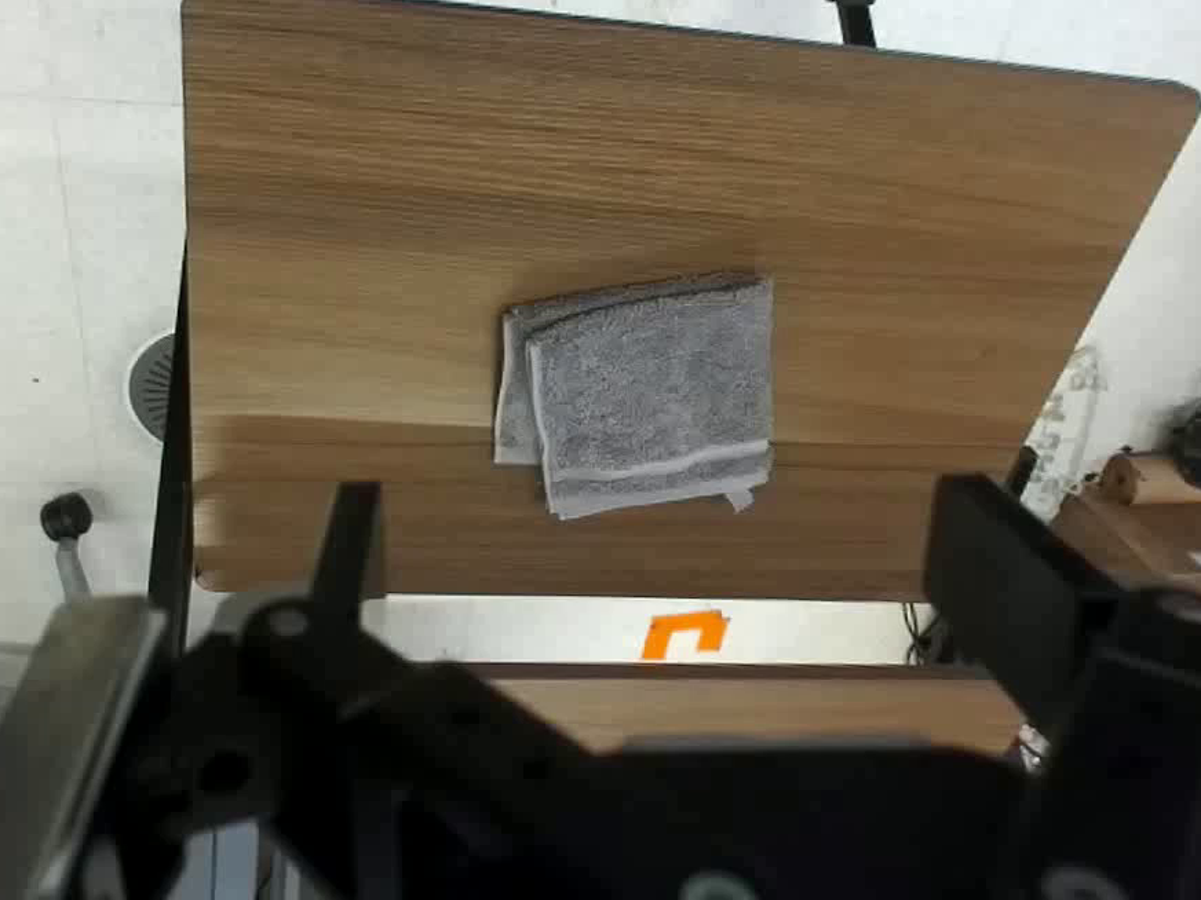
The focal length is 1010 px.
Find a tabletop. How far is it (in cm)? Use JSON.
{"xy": [462, 143], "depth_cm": 60.9}
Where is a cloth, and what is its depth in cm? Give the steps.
Location: (654, 384)
Endpoints: (497, 404), (772, 390)
Size in pixels = √((772 − 497)² + (404 − 390)²) = 275 px
Real size ≈ 19.8 cm
Distance = focal length × real size / size in pixels = 1010 × 19.8 / 275 = 72.7 cm
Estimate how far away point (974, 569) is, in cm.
14.6
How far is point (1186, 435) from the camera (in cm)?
172.5
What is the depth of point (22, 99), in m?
1.345
